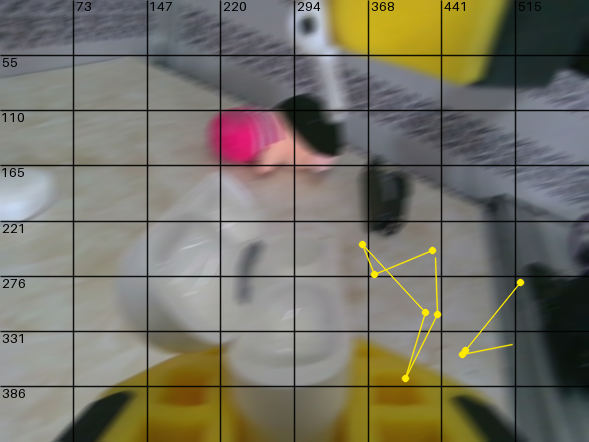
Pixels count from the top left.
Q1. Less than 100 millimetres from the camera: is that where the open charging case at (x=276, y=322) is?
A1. yes

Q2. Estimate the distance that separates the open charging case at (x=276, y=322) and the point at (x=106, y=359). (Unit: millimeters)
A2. 226 millimetres

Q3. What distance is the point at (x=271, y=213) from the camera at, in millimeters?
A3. 424 millimetres

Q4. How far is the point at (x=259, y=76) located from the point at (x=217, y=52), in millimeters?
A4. 100 millimetres

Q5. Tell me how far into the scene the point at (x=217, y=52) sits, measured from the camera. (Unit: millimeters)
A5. 733 millimetres

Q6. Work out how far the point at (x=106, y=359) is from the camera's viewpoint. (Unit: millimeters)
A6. 243 millimetres

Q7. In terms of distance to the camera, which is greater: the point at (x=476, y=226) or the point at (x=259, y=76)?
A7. the point at (x=259, y=76)

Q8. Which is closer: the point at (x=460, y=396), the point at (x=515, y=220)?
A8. the point at (x=460, y=396)

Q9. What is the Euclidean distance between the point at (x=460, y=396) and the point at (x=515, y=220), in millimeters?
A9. 637 millimetres

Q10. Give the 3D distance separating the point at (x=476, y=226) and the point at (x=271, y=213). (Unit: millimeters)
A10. 326 millimetres

